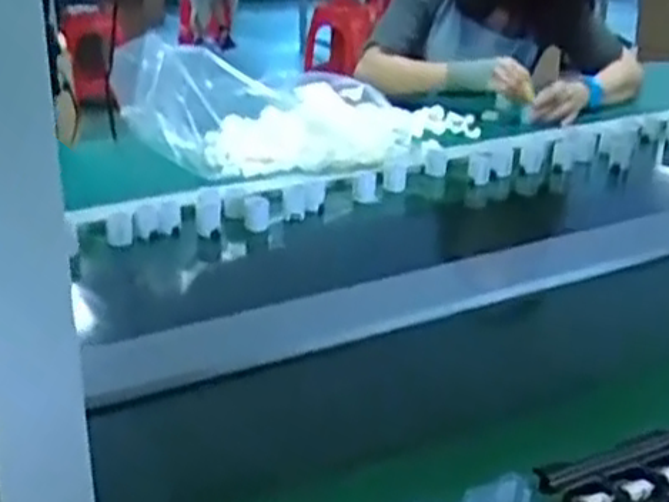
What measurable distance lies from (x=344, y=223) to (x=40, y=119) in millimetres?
968

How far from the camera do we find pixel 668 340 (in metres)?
1.211

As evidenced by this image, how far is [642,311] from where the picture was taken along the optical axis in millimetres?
1134

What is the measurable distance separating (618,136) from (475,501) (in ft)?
3.181

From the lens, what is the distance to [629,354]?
1.190 m

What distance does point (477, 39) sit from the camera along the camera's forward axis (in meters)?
1.896

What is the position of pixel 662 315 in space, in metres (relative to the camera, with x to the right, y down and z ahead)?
(0.421, 0.083, 1.162)

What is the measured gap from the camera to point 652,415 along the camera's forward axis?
50.29 inches

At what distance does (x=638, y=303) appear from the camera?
111.8 cm

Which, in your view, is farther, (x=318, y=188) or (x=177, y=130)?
(x=177, y=130)

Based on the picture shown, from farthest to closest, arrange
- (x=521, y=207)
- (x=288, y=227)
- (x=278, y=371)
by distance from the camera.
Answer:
(x=521, y=207)
(x=288, y=227)
(x=278, y=371)

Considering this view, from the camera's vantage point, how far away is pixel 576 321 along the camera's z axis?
1.080 m

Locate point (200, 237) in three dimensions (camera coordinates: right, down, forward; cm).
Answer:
(-17.1, -1.7, 112.6)

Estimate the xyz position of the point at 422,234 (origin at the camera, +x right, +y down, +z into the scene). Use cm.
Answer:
(13.5, -2.5, 136.6)

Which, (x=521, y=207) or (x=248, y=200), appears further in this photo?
(x=521, y=207)

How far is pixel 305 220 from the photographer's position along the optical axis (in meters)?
1.254

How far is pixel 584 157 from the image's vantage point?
4.732 feet

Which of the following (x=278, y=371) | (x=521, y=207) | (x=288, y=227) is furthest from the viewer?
(x=521, y=207)

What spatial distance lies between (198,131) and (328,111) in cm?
29.3

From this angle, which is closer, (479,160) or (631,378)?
(631,378)

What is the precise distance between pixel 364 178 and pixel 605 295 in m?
0.375

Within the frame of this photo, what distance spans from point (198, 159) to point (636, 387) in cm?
69.4
